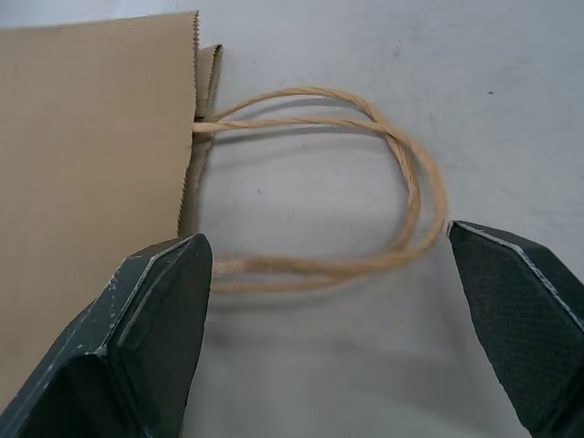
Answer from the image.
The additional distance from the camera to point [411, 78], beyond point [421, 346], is 0.043 m.
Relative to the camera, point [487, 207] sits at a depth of 0.110 m.
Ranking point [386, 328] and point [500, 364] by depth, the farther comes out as point [386, 328].
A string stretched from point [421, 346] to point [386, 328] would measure 0.010 m.
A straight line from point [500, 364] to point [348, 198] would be 0.064 m long.
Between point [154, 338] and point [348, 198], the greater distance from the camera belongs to point [348, 198].
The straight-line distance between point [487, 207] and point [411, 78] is 0.059 m.
